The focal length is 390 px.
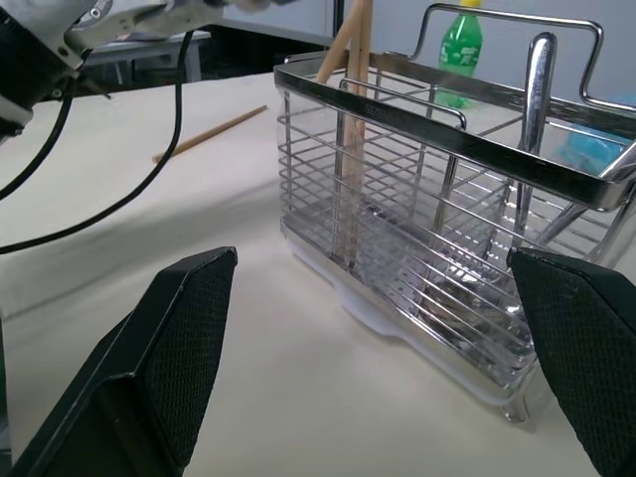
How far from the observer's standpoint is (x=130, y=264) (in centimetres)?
30.6

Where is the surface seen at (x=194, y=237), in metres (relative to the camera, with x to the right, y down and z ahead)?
(-0.104, -0.001, 0.340)

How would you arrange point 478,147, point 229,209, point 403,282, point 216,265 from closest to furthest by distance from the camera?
point 216,265, point 478,147, point 403,282, point 229,209

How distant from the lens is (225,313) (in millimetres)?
92

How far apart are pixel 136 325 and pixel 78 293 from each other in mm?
259

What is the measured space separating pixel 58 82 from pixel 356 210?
0.718ft

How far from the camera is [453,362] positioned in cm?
22.7

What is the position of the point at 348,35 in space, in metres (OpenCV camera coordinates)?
(0.022, -0.132, 0.252)

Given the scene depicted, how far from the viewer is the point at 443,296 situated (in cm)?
22.2

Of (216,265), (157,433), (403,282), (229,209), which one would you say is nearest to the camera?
(157,433)

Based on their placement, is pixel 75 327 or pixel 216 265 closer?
pixel 216 265

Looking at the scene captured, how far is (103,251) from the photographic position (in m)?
0.316

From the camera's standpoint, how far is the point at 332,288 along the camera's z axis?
292 mm

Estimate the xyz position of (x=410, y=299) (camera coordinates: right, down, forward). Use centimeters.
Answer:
(5.9, 3.7, 23.9)

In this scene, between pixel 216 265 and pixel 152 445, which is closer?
pixel 152 445

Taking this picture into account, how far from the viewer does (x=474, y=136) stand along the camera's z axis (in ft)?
0.514

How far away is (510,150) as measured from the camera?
148 millimetres

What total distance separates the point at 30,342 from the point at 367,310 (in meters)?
0.218

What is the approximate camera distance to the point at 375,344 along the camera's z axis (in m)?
0.251

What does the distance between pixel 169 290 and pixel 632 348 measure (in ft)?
0.254

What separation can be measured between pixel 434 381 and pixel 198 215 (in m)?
0.251

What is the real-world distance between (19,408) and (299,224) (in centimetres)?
20.4

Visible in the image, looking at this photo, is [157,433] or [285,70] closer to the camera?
[157,433]
